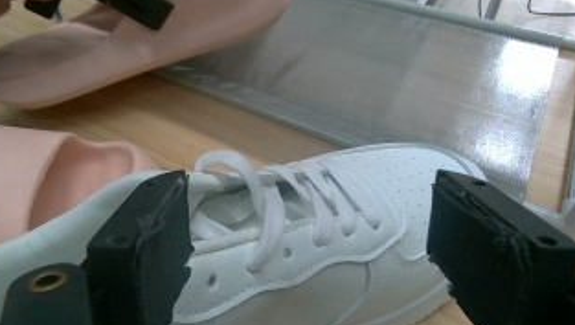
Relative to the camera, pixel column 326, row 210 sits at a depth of 6 inches.
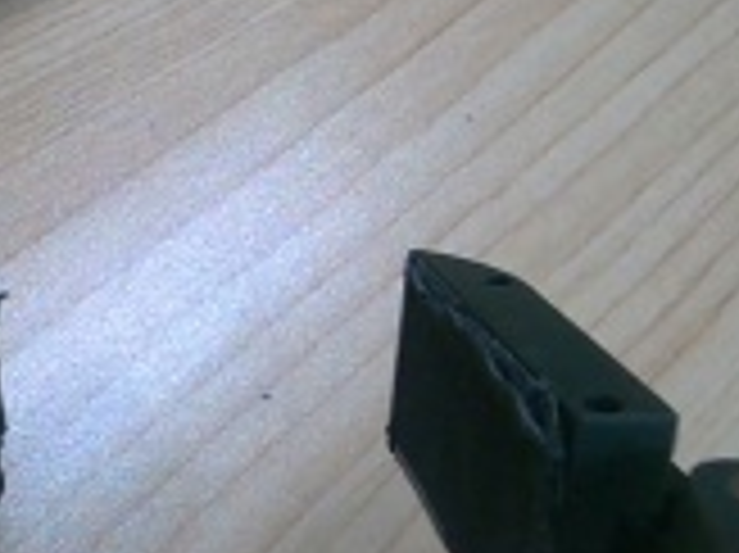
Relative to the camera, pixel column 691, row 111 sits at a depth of 7 inches.
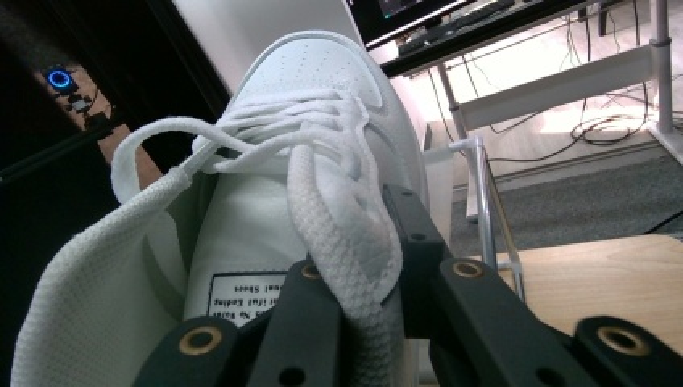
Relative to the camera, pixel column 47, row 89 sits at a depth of 48 inches.
